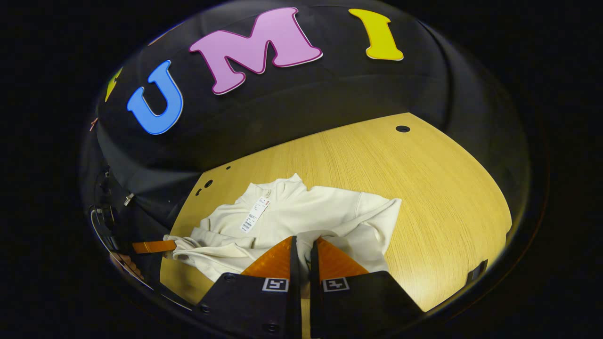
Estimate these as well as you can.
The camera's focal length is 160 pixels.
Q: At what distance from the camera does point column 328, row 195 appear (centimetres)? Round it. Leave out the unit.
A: 35
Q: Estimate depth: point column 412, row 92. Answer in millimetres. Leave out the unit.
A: 440
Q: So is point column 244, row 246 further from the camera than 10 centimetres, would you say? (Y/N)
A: Y.
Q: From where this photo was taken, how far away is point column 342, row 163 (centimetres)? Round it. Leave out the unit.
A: 43
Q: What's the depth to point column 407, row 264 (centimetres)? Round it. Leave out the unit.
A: 16
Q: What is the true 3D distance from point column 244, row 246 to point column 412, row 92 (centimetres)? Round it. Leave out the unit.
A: 88
